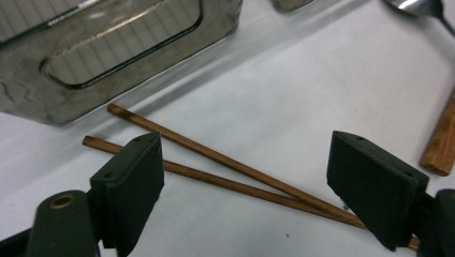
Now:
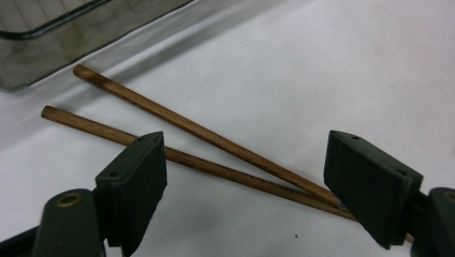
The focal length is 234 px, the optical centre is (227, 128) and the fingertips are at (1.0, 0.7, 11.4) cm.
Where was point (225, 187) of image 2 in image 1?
[226, 195]
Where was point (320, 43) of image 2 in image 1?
[296, 79]
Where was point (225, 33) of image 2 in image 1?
[222, 75]
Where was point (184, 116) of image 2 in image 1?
[192, 139]
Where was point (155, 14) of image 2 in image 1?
[168, 64]
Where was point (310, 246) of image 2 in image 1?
[300, 244]
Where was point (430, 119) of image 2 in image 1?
[389, 135]
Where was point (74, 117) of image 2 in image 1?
[107, 143]
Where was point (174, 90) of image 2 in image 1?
[184, 120]
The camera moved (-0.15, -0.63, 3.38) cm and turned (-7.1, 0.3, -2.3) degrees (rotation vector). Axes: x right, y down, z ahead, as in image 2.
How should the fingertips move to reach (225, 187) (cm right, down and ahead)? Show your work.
Same point in image 1: (226, 195)
Lens distortion: small
With the camera's turn undone = (226, 195) rotated by (7.1, -0.3, 2.3) degrees = (223, 164)
Parallax in y = 164 − 187 = -23 px
Pixels from centre = 164 − 128 = 36 px
Depth = (focal length × move down − pixels from centre × move ahead) ÷ parallax = (234 × (-0.63) − 36 × 3.38) ÷ (-23) = (-147.42 − 121.68) ÷ (-23) = -269.1 ÷ (-23) = 11.7 cm
Right of the camera = (x − centre x) × depth ÷ focal length = (225 − 227) × 11.7 ÷ 234 = -0.1 cm
Down from the camera = (y − centre y) × depth ÷ focal length = (187 − 128) × 11.7 ÷ 234 = 2.9 cm
Offset = (right, down, depth) − fingertips = (-0.1, 2.9, 11.7) − (1.0, 0.7, 11.4) = (-1.1, 2.2, 0.3) cm
Would the fingertips close on that exact spot? no
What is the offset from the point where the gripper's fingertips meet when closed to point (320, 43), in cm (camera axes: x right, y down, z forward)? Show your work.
Same point in image 1: (296, 79)
Lens distortion: small
With the camera's turn undone = (296, 79) rotated by (7.1, -0.3, 2.3) degrees = (300, 51)
Parallax in x = 300 − 320 = -20 px
Pixels from centre = 300 − 227 = 73 px
Depth = (focal length × move right − pixels from centre × move ahead) ÷ parallax = (234 × (-0.15) − 73 × 3.38) ÷ (-20) = (-35.1 − 246.74) ÷ (-20) = -281.84 ÷ (-20) = 14.1 cm
Right of the camera = (x − centre x) × depth ÷ focal length = (320 − 227) × 14.1 ÷ 234 = 5.6 cm
Down from the camera = (y − centre y) × depth ÷ focal length = (43 − 128) × 14.1 ÷ 234 = -5.1 cm
Offset = (right, down, depth) − fingertips = (5.6, -5.1, 14.1) − (1.0, 0.7, 11.4) = (4.6, -5.8, 2.7) cm
Would the fingertips close on that exact spot? no
